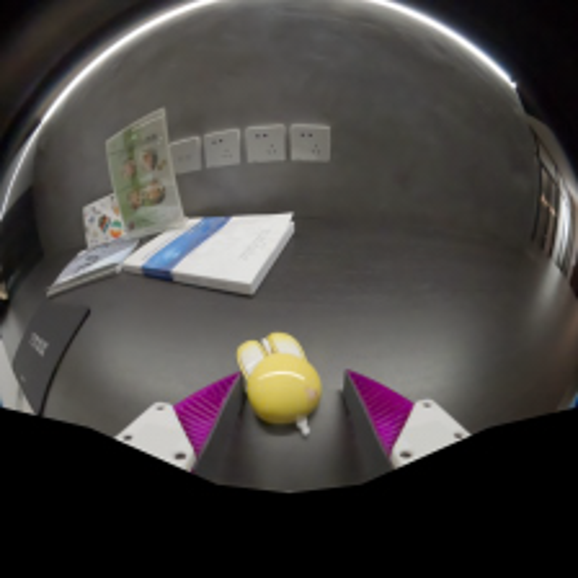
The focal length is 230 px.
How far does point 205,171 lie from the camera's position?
0.47 meters

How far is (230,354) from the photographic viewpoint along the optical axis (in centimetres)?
22.4

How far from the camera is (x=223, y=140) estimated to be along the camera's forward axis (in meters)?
0.43

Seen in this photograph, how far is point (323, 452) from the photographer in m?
0.14

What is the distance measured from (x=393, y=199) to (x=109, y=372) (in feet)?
2.15

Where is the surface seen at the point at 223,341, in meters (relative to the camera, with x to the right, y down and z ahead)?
(-0.073, 0.059, 0.238)

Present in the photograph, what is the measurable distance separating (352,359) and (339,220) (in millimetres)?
392

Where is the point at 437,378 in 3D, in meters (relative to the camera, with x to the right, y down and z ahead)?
(0.155, 0.094, 0.184)

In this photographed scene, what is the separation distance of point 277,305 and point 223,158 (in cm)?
39.5

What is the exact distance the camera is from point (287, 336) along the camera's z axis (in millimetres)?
204

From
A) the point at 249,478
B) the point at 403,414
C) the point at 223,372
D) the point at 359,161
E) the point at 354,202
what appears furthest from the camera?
the point at 354,202

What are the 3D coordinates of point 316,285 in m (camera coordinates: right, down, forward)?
(0.038, -0.005, 0.320)

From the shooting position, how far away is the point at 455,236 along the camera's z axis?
49.3 cm

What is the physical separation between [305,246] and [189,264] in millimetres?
212

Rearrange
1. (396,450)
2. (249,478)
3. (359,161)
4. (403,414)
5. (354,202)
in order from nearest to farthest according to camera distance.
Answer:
1. (396,450)
2. (403,414)
3. (249,478)
4. (359,161)
5. (354,202)

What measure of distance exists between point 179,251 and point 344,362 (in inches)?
12.93

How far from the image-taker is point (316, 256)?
0.39 meters

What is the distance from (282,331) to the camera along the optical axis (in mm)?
250

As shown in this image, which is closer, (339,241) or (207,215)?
(339,241)

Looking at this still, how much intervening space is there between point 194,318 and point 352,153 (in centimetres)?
47.2

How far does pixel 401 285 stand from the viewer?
316 millimetres

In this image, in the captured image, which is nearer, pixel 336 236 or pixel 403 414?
pixel 403 414
